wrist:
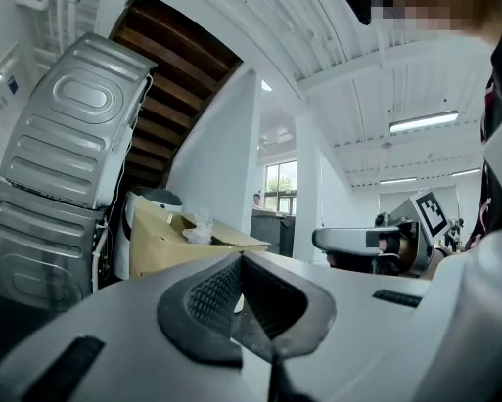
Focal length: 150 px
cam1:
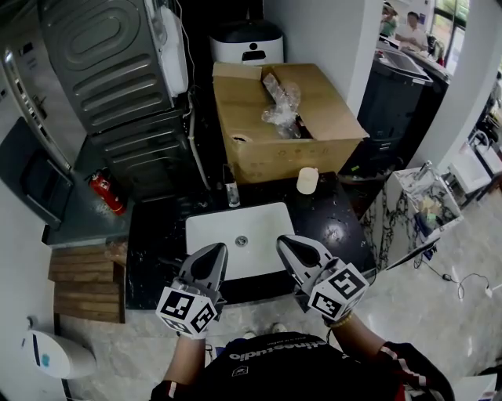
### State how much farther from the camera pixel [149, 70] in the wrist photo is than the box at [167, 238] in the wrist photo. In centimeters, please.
7.6 centimeters

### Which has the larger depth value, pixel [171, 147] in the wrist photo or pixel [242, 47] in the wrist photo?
pixel [171, 147] in the wrist photo

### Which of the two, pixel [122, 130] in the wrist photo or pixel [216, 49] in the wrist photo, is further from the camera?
pixel [216, 49] in the wrist photo

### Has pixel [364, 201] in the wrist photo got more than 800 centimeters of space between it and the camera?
no

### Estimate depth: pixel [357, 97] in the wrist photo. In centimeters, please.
152.5 centimeters

